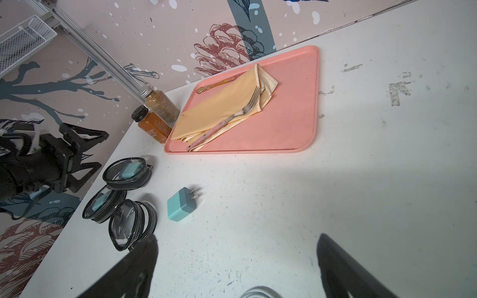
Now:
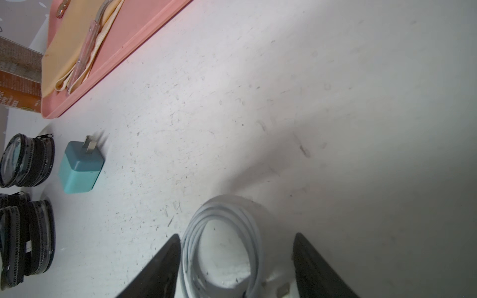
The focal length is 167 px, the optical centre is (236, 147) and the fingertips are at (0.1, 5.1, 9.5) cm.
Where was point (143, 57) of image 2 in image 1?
[247, 161]
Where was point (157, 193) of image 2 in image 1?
[227, 257]
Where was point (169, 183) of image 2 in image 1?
[238, 256]
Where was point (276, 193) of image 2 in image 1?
out of view
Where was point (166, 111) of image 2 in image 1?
[251, 207]
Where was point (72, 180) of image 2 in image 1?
[176, 213]
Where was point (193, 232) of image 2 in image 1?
out of view
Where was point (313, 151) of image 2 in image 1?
out of view
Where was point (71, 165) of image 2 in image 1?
[180, 204]
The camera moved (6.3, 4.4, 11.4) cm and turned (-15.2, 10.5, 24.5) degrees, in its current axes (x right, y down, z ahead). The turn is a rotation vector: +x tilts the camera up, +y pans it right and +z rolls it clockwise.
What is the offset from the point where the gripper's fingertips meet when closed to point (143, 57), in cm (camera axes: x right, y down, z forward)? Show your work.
Match in image 1: (247, 161)
Lens distortion: small
Without the rotation = (247, 161) rotated by (15.2, -10.5, -24.5) degrees = (212, 118)
Shift in x = 212 - 143 = 69 px
Pixels from centre = 212 - 236 = -24 px
Depth = (focal length * move right - pixels from centre * move ahead) / shift = (167 * 6.3 - (-24) * 11.4) / 69 = (1052.1 - (-273.6)) / 69 = 1325.7 / 69 = 19.2 cm
Right of the camera ≈ -10.8 cm
Down from the camera ≈ -9.5 cm
From the fingertips = (right, down, depth) - fingertips = (-10.8, -9.5, 19.2) - (0.1, 5.1, 9.5) = (-10.9, -14.6, 9.7) cm
Is that point where the fingertips would close? no
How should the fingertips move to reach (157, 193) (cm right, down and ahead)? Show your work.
Match in image 1: (227, 257)
Lens distortion: small
Without the rotation = (227, 257) rotated by (15.2, -10.5, -24.5) degrees = (232, 204)
Shift in x = 232 - 157 = 75 px
Pixels from centre = 232 - 236 = -4 px
Depth = (focal length * move right - pixels from centre * move ahead) / shift = (167 * 6.3 - (-4) * 11.4) / 75 = (1052.1 - (-45.6)) / 75 = 1097.7 / 75 = 14.6 cm
Right of the camera ≈ -7.0 cm
Down from the camera ≈ 3.8 cm
From the fingertips = (right, down, depth) - fingertips = (-7.0, 3.8, 14.6) - (0.1, 5.1, 9.5) = (-7.1, -1.3, 5.1) cm
Is that point where the fingertips would close? no
